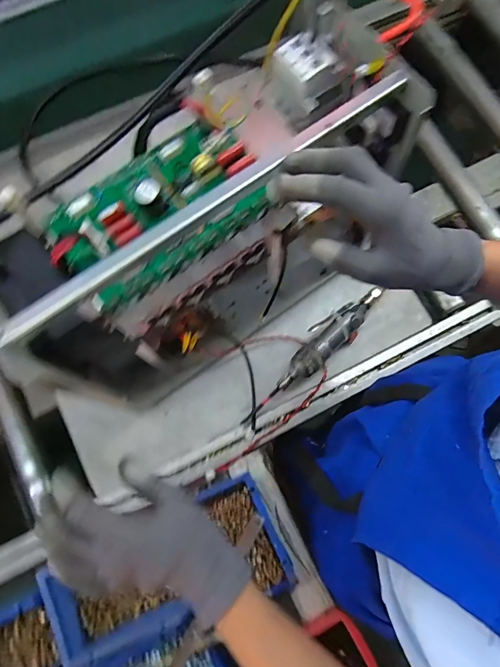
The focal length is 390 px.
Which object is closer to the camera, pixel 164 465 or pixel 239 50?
pixel 164 465

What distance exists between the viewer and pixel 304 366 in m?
0.582

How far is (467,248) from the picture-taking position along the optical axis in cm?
32.2

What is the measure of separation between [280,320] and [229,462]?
0.831 feet

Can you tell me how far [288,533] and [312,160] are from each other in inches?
18.47

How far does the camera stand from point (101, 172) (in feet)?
2.016

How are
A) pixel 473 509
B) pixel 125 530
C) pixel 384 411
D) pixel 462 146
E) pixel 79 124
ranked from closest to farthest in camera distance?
pixel 473 509 → pixel 125 530 → pixel 384 411 → pixel 79 124 → pixel 462 146

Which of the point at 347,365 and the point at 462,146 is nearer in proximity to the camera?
the point at 347,365

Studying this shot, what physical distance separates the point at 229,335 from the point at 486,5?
3.051ft

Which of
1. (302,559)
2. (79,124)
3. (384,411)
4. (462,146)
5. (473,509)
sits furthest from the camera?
(462,146)

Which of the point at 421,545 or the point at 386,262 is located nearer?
the point at 421,545

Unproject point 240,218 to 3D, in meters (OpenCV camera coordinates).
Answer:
(-0.009, -0.117, 0.409)

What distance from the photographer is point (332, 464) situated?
1.551 feet

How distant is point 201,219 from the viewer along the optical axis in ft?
1.208

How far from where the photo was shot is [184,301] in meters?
0.485

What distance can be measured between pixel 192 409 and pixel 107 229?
1.054 ft

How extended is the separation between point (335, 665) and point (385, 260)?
33.3cm

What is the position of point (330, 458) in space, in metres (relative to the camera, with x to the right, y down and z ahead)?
(0.107, 0.165, 0.492)

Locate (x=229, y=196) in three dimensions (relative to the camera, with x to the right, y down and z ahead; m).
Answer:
(-0.017, -0.123, 0.363)

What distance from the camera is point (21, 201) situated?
1.281 ft

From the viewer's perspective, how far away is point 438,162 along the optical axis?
73.0 cm

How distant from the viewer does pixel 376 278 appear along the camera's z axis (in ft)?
1.023

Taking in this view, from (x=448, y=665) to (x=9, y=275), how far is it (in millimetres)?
471
